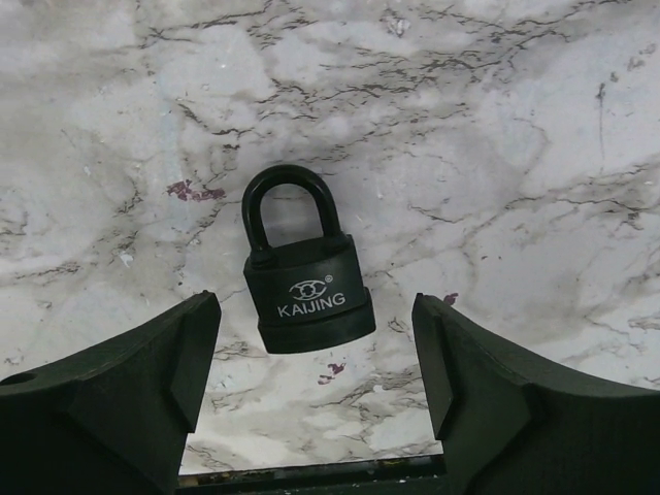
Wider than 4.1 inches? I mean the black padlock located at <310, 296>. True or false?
false
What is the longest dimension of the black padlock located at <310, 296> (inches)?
about 3.5 inches
